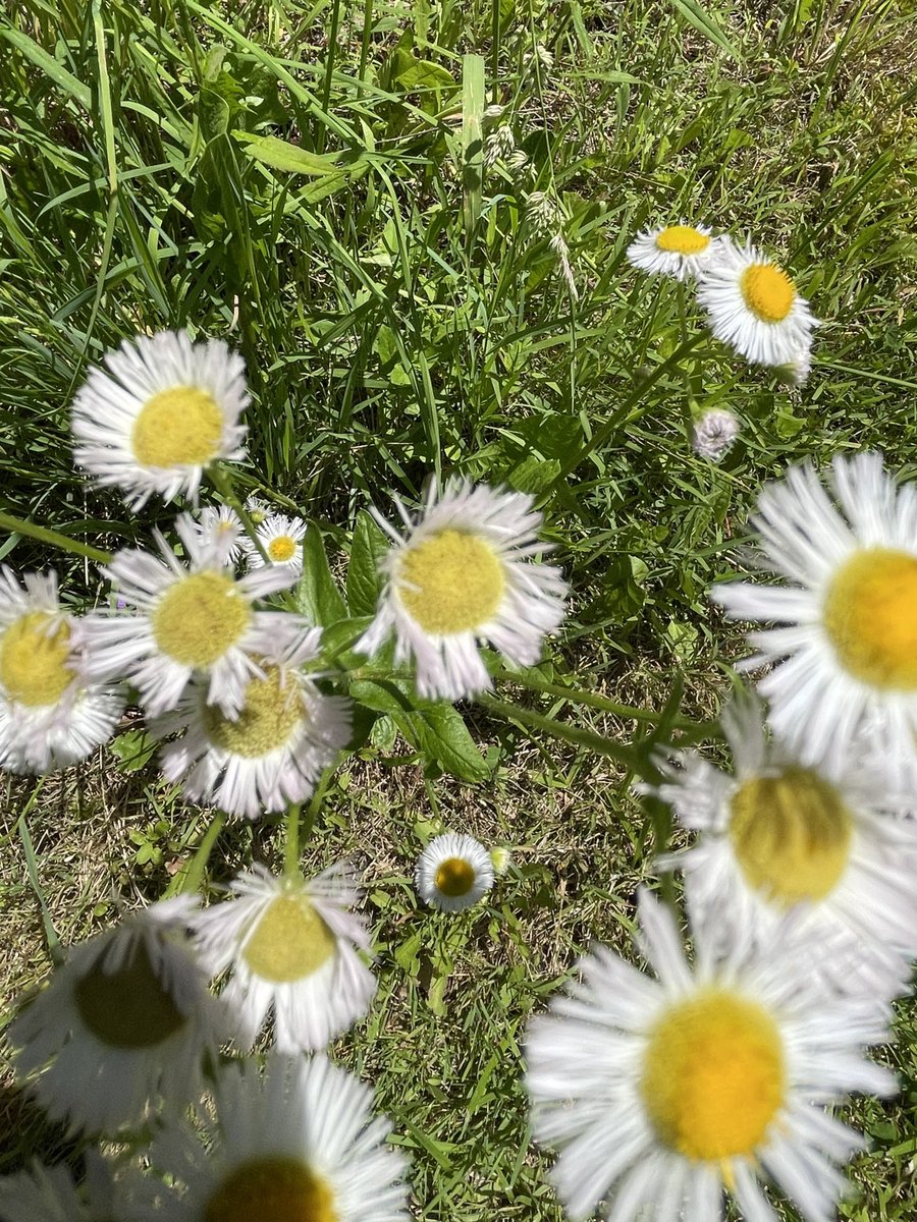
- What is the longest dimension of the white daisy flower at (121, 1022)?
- 1.8 centimeters
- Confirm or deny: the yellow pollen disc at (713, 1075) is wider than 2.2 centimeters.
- no
